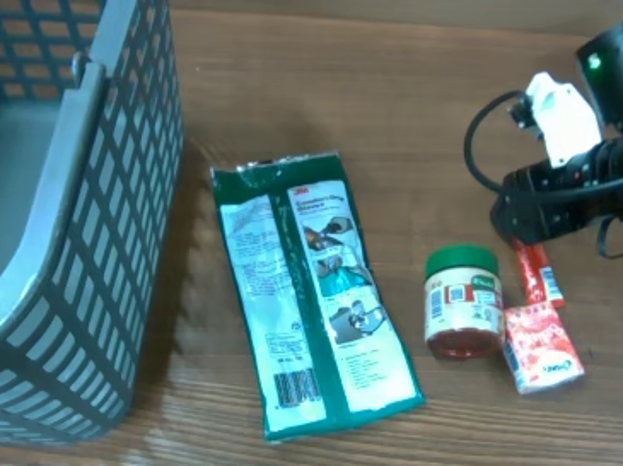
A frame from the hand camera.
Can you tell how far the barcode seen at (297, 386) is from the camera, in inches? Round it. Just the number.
19

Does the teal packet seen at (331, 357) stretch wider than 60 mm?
Yes

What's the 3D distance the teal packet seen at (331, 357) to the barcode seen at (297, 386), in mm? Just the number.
40

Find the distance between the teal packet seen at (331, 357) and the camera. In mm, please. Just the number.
487

